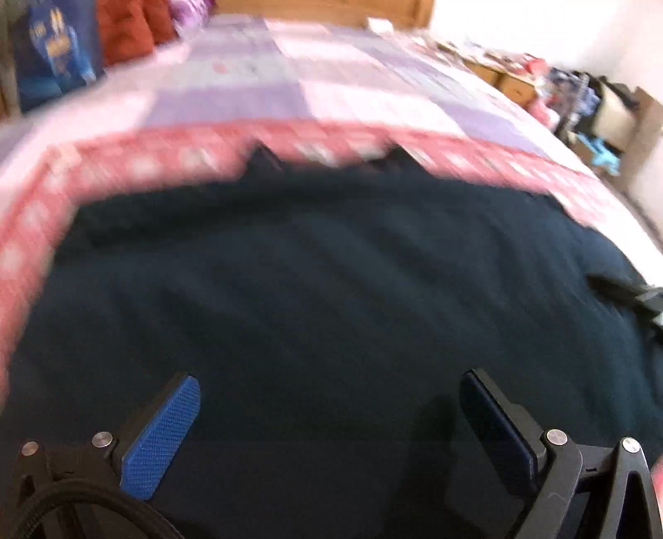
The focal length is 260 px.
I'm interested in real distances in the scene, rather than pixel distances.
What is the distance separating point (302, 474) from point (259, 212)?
135 mm

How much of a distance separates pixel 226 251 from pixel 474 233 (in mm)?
152

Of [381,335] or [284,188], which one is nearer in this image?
[381,335]

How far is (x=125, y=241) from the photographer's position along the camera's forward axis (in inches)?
5.47

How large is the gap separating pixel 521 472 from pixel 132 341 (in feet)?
0.514

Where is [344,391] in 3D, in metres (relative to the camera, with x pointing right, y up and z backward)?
(0.007, -0.045, -0.102)

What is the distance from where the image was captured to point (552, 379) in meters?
0.109

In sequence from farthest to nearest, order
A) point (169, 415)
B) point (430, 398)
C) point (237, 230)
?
point (237, 230) > point (430, 398) > point (169, 415)

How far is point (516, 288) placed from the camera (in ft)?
0.465

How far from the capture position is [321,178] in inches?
6.89

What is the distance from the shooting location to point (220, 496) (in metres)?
0.072

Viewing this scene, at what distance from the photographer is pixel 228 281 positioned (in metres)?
0.125

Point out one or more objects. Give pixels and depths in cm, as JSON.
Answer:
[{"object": "dark navy garment", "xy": [331, 290], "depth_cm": 12.8}]

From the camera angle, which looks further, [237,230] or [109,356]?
[237,230]

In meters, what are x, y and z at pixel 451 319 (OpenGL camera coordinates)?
(0.060, -0.021, -0.126)

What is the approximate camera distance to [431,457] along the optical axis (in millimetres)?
87

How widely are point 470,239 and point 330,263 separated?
9.4 centimetres

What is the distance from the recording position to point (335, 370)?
0.352 feet
